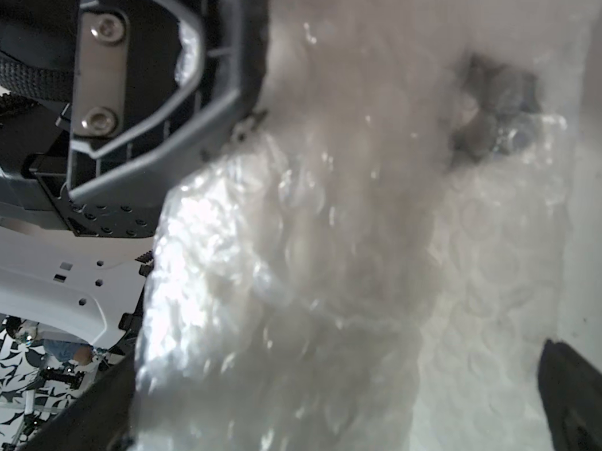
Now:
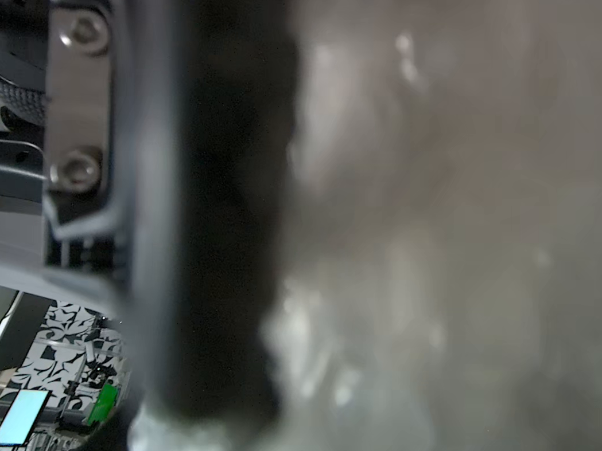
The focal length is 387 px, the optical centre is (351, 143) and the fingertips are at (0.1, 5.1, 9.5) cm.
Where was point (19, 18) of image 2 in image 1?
[1, 7]
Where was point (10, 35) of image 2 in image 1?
out of view
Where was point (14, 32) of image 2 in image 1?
out of view
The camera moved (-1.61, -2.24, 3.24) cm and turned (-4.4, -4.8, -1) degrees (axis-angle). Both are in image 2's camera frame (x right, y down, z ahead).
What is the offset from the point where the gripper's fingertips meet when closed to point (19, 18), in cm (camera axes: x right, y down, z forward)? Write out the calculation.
Same point in image 1: (1, 7)
Lens distortion: small, but non-square pixels can throw off triangulation
Depth ≈ 12.8 cm
Right of the camera ≈ -11.1 cm
Down from the camera ≈ -3.9 cm
From the fingertips = (right, down, depth) − fingertips = (-11.1, -3.9, 12.8) − (0.1, 5.1, 9.5) = (-11.2, -9.0, 3.3) cm
Between the fingers? no
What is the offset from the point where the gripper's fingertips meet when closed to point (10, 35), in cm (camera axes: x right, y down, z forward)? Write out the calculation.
Same point in image 1: out of view, so can't triangulate
Depth ≈ 12.9 cm
Right of the camera ≈ -11.4 cm
Down from the camera ≈ -3.4 cm
From the fingertips = (right, down, depth) − fingertips = (-11.4, -3.4, 12.9) − (0.1, 5.1, 9.5) = (-11.5, -8.5, 3.4) cm
Between the fingers? no
